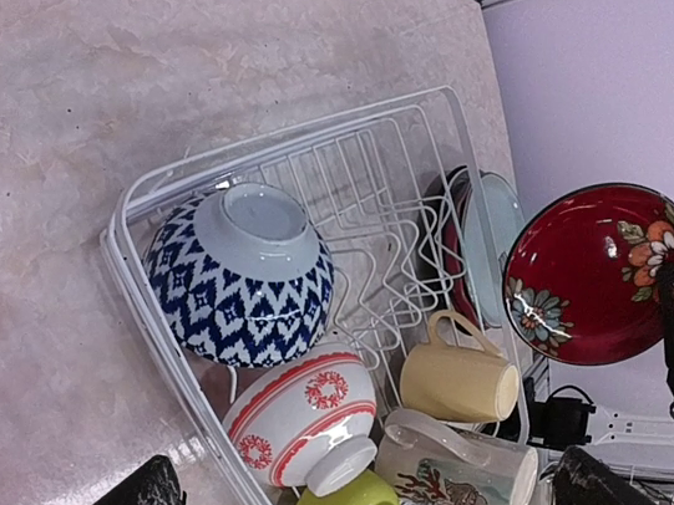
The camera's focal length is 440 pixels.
If the gripper is at the image centre, which way, left or right, must it move in the image to reach the mug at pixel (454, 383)? Answer: right
To drag the mug toward the centre of the photo, which way should it be pulled, left or right? Answer: left
